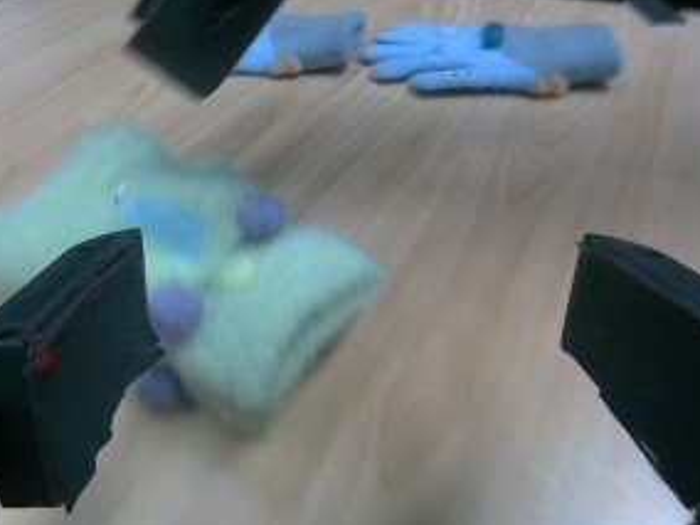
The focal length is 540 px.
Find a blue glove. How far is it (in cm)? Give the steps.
Location: (494, 55)
Opposite edges: (363, 55), (619, 61)
Apparent size = sqrt((619 - 363)**2 + (61 - 55)**2) = 256 px
Actual size ~ 13.6 cm
Depth = focal length * actual size / apparent size = 540 * 13.6 / 256 = 28.7 cm
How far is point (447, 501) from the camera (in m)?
0.137
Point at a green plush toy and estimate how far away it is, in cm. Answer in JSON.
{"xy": [262, 284], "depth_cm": 16.1}
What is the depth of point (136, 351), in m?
0.093
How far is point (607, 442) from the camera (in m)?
0.145
